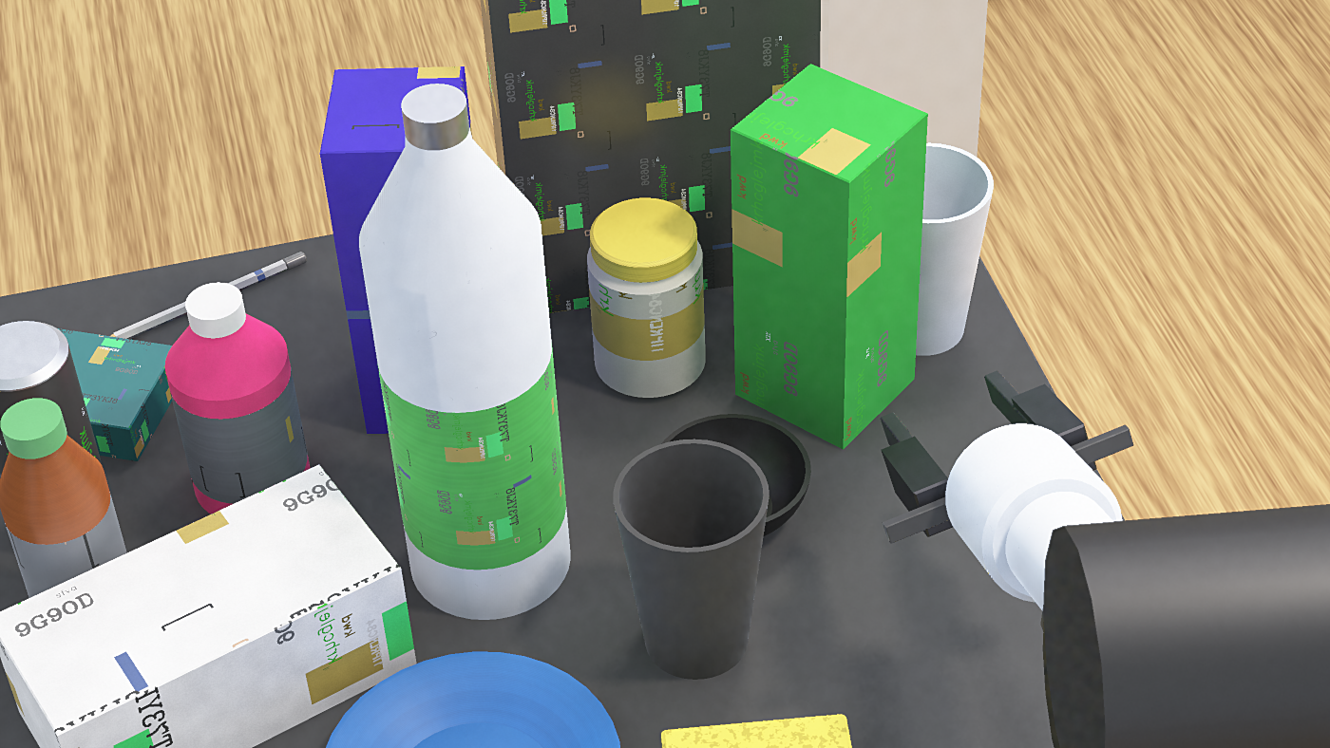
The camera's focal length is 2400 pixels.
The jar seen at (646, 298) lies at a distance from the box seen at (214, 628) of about 1 ft.
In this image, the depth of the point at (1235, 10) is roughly 10 ft.
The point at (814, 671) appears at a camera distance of 4 ft.
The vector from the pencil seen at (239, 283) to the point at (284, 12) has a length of 5 ft.
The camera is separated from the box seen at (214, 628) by 4 ft.
